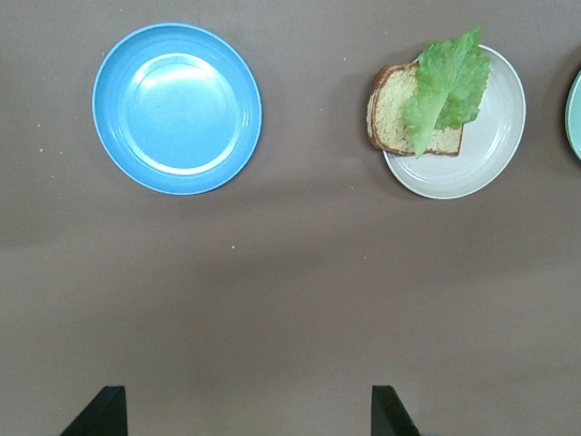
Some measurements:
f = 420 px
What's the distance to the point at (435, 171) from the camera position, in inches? 22.9 inches.
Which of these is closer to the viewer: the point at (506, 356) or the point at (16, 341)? The point at (16, 341).
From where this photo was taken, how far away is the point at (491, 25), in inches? 21.6 inches.
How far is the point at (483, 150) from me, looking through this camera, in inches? 23.0 inches.
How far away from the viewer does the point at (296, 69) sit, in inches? 20.8 inches.
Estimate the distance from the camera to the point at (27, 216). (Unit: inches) 20.8 inches.
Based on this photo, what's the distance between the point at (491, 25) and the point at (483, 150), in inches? 6.2 inches.
